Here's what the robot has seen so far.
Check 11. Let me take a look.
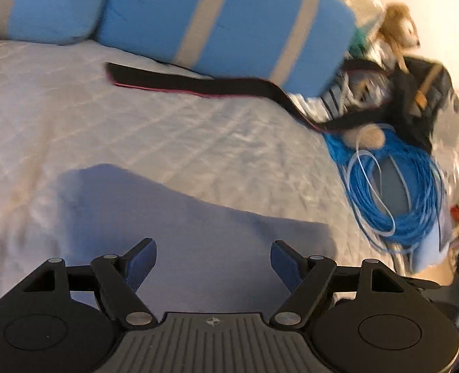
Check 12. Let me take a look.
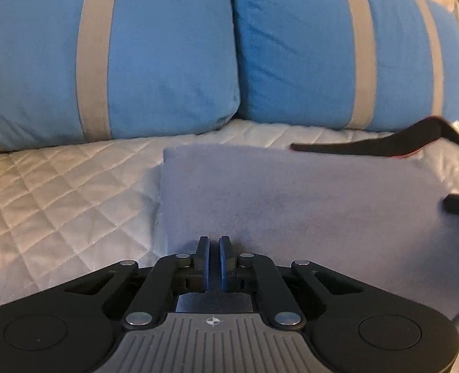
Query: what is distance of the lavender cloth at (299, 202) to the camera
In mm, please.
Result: 174
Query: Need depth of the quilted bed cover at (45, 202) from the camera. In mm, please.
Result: 224
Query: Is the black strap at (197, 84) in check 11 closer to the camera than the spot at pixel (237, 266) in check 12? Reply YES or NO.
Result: NO
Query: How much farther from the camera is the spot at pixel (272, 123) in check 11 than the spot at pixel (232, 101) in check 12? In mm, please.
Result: 176
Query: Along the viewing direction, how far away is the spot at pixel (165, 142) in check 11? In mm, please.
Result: 354
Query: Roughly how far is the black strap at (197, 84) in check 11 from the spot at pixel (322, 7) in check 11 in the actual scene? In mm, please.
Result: 373
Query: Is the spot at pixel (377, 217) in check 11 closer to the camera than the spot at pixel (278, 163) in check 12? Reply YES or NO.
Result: NO
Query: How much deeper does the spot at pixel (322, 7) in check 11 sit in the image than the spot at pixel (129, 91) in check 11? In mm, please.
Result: 91
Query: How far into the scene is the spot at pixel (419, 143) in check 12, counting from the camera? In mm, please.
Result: 334
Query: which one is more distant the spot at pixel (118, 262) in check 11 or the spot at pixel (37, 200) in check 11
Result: spot at pixel (37, 200) in check 11
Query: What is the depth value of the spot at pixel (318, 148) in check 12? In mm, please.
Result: 305
